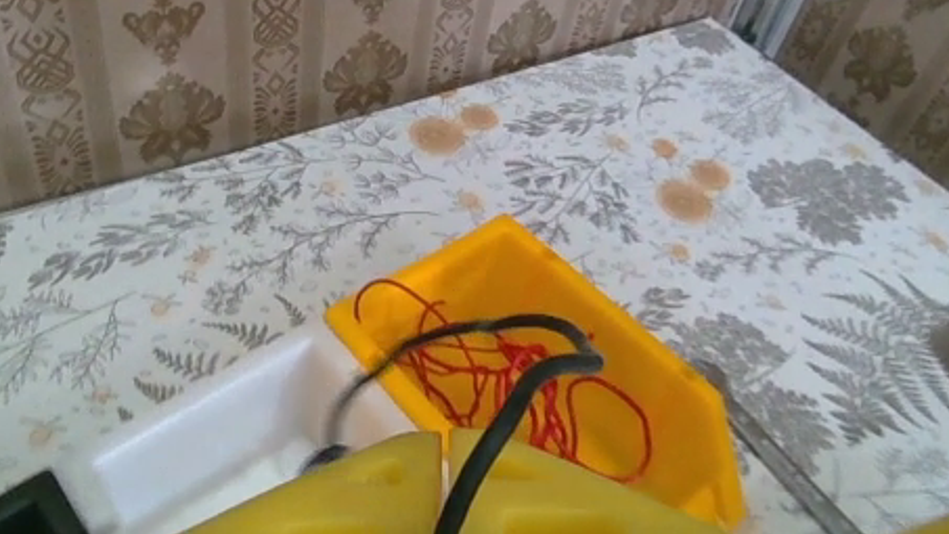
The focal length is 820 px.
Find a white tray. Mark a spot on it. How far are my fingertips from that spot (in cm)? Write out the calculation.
Where the fingertips would meet: at (441, 473), depth ≈ 9.4 cm
White tray: at (239, 434), depth ≈ 36.4 cm
Forward = object depth - fingertip depth = 36.4 - 9.4 = 27.0 cm
Right of the fingertips ≈ -8.5 cm
Down from the fingertips ≈ 8.2 cm
Total distance = √(forward² + right² + down²) = √(27.0² + (-8.5)² + 8.2²) = 29.5 cm
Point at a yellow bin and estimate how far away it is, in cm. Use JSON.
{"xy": [644, 424], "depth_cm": 38.8}
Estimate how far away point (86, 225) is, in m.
0.486
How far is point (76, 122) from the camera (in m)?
0.496
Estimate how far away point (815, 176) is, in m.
0.620
